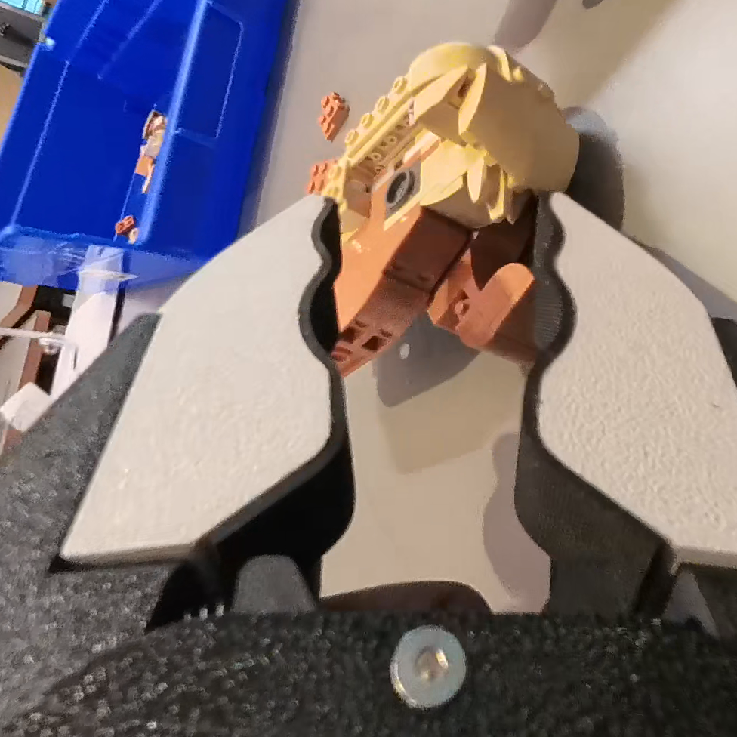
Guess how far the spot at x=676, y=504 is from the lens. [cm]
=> 6.6
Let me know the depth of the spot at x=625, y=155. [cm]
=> 14.2
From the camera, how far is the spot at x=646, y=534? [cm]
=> 6.4
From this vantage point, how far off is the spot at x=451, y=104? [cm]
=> 13.0
